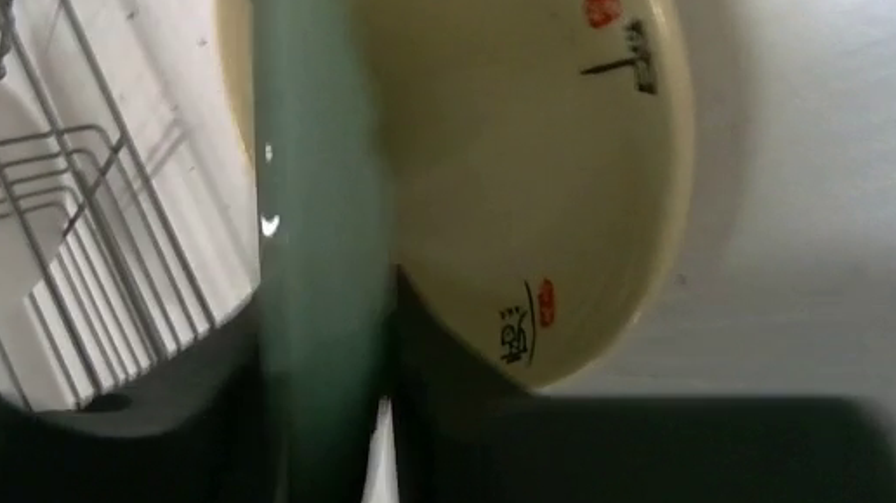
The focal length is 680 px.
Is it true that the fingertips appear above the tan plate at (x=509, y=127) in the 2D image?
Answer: No.
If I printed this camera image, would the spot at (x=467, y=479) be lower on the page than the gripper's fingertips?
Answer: Yes.
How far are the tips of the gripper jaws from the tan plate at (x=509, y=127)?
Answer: The fingertips are 2.0 inches from the tan plate at (x=509, y=127).
